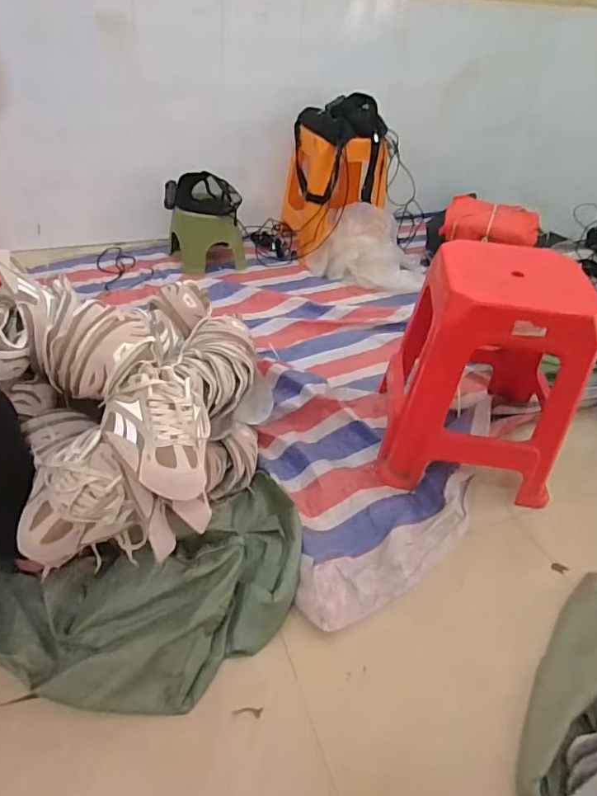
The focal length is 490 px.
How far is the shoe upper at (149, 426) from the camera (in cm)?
72.4
